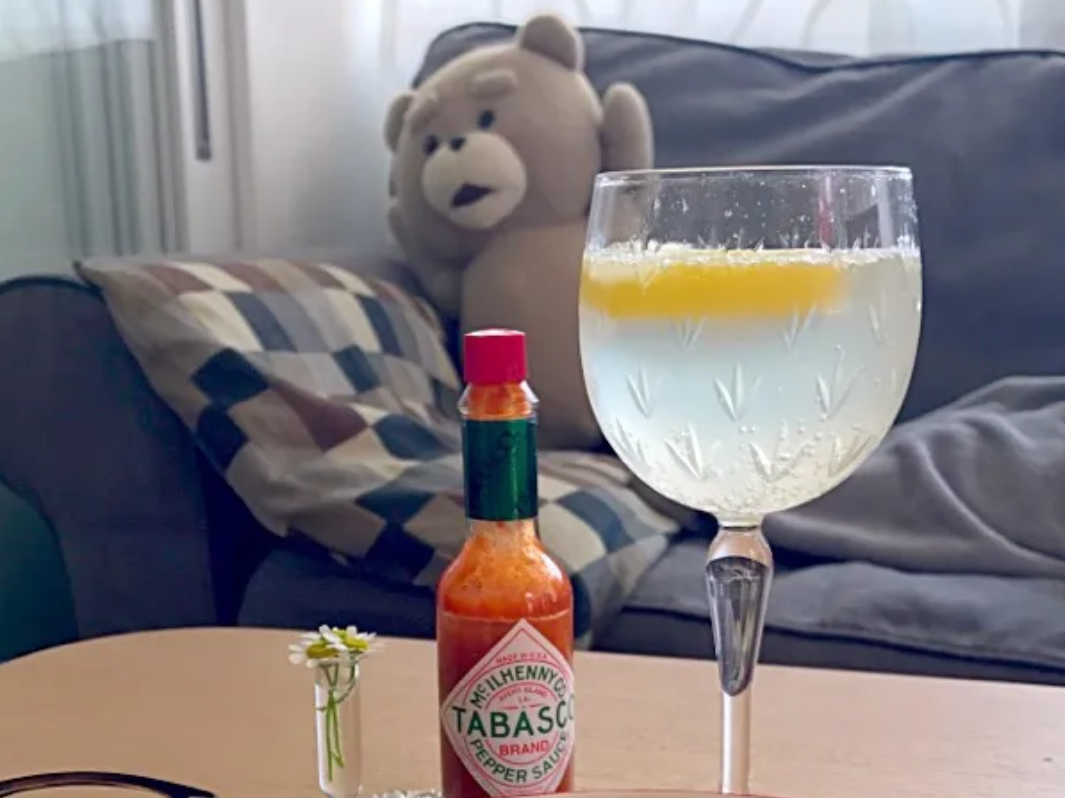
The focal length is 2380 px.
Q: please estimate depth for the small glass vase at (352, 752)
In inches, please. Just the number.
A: 28.2
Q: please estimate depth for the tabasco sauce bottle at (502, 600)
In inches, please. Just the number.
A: 26.1
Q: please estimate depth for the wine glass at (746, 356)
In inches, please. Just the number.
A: 26.4
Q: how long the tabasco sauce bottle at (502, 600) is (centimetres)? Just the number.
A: 13.0
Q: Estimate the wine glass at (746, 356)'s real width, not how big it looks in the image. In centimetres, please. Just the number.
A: 9.4
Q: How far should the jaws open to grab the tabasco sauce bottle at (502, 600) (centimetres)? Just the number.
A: 3.7
